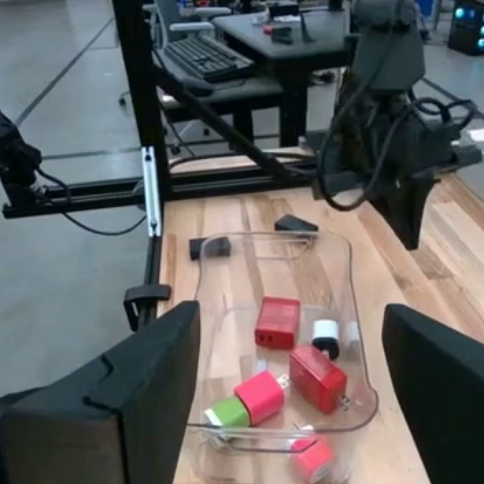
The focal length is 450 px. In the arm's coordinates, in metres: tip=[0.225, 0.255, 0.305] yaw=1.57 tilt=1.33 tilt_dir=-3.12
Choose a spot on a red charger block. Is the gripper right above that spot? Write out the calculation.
Red charger block: pixel (276, 327)
Spot straight below the gripper: below the image
Gap right in the image ≈ -0.006 m
Gap up in the image ≈ 0.284 m
Image right, in the arm's axes = (cos(yaw), sin(yaw)) = (cos(1.57), sin(1.57)) = (0.001, 1.000)
Image up, in the arm's axes = (-sin(yaw), cos(yaw)) = (-1.000, 0.001)
Move = gap right · image right + gap up · image up = -0.006 · (0.001, 1.000) + 0.284 · (-1.000, 0.001) = (-0.284, -0.006) m
Goal = tip + move = (0.225, 0.255) + (-0.284, -0.006) = (-0.059, 0.249) m
Distance to move = √((-0.284)² + (-0.006)²) = 0.284 m
Lined up (within 0.02 m)? 0.284 ≥ 0.02, so no
